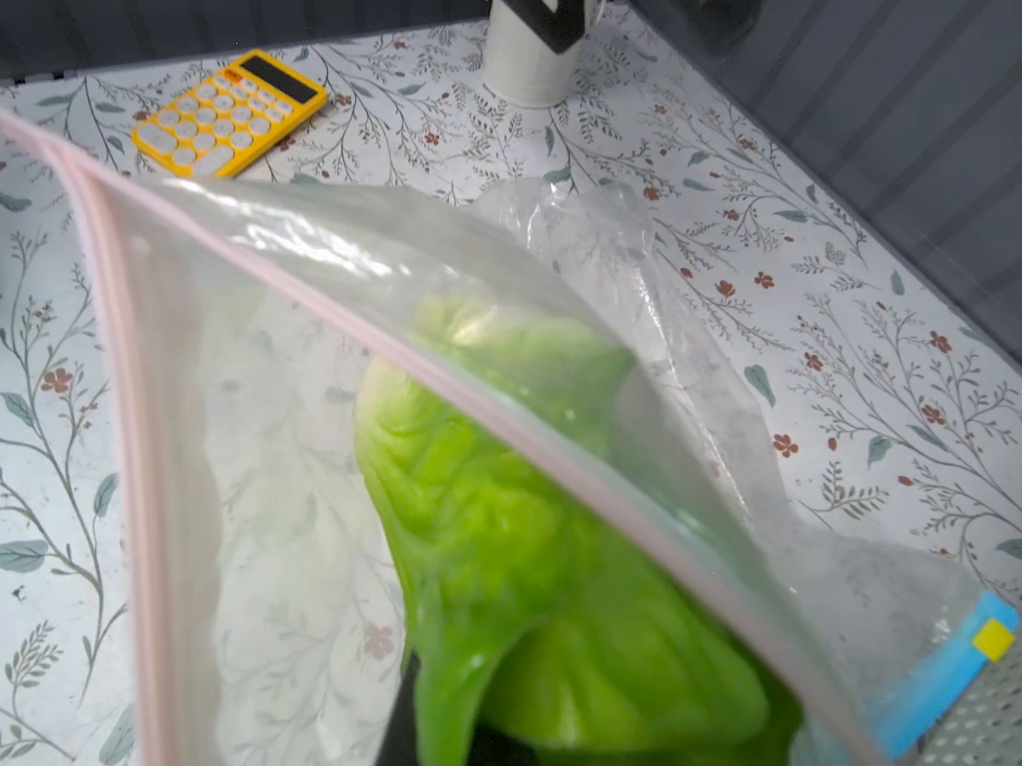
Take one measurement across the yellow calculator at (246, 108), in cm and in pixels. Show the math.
Real size ≈ 13.7 cm
Edge pixels: (164, 165), (299, 73)
Size in pixels = √((299 - 164)² + (165 - 73)²) = 163 px
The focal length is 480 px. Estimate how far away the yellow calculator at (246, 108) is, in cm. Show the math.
Depth = focal length · real size / size in pixels = 480 · 13.7 / 163 = 40.3 cm
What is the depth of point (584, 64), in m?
0.512
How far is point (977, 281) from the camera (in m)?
0.413
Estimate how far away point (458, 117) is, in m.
0.442
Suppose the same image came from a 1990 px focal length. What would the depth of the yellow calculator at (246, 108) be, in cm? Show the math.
Depth = focal length · real size / size in pixels = 1990 · 13.7 / 163 = 167.3 cm
